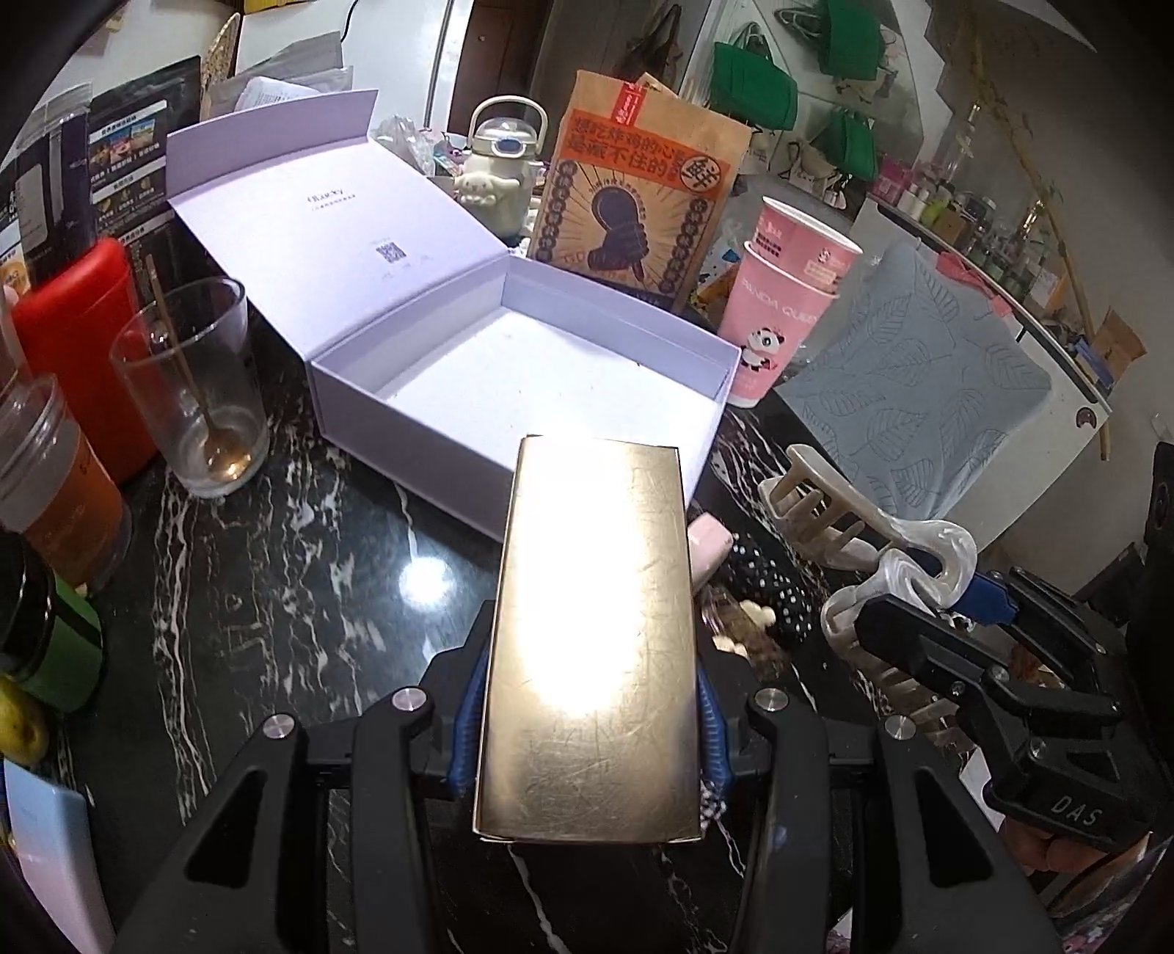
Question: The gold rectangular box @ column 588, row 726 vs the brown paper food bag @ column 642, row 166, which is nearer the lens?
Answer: the gold rectangular box

